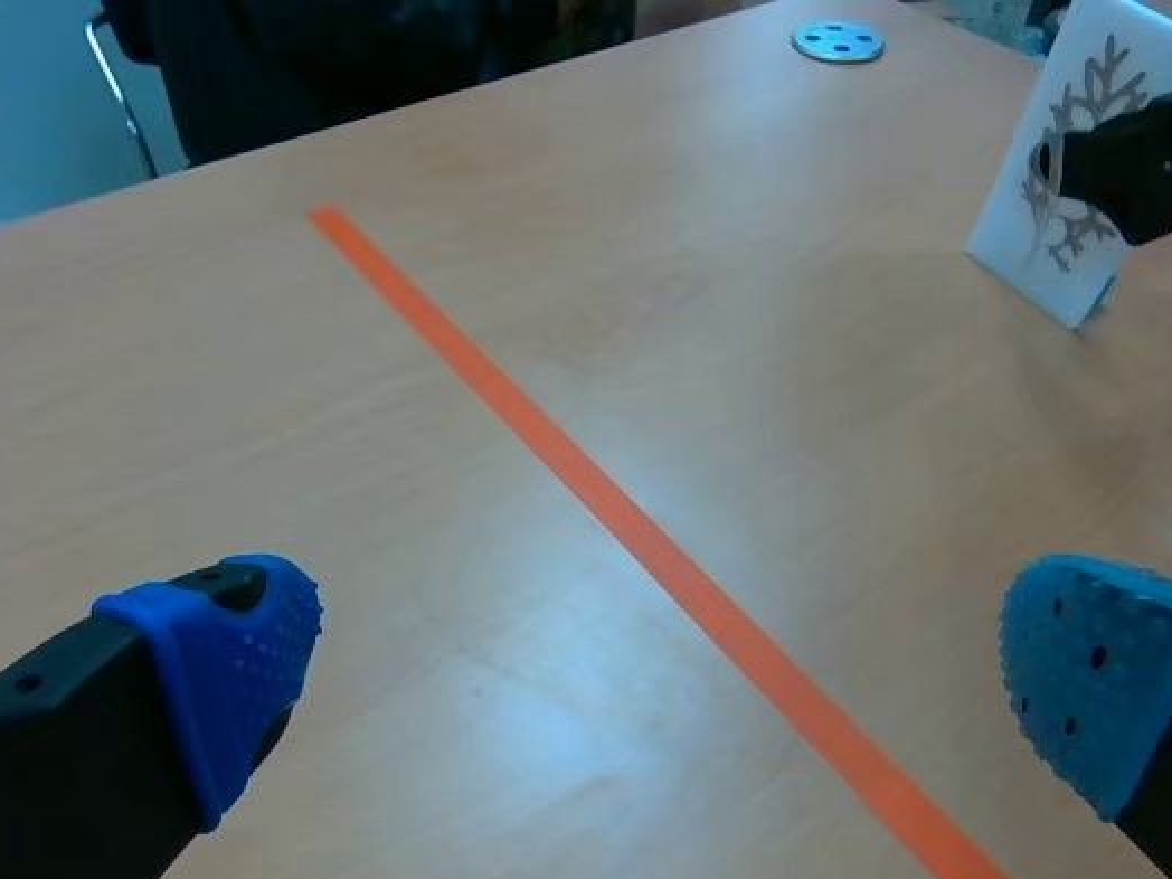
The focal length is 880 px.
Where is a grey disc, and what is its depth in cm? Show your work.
Pixel: (837, 41)
Edges: (792, 42), (884, 42)
Span in the image = 884 - 792 = 92 px
True span ≈ 7.8 cm
Depth = focal length * true span / span in the image = 880 * 7.8 / 92 = 74.6 cm
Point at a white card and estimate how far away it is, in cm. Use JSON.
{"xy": [1025, 231], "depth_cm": 50.5}
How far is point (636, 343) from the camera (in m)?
0.475
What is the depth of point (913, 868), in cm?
30.0
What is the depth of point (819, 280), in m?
0.519
